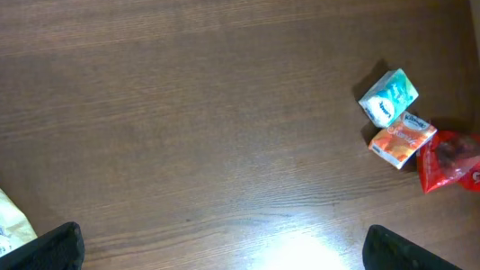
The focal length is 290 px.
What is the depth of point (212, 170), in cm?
39.7
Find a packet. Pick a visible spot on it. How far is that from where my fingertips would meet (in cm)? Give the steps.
Where the fingertips would meet: at (221, 240), depth ≈ 9.5 cm
Packet: at (399, 139), depth ≈ 41.4 cm
Forward = object depth − fingertip depth = 41.4 − 9.5 = 31.9 cm
Right of the fingertips ≈ 25.4 cm
Down from the fingertips ≈ -2.5 cm
Distance = √(forward² + right² + down²) = √(31.9² + 25.4² + (-2.5)²) = 40.9 cm
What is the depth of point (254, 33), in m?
0.414
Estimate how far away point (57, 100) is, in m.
0.364
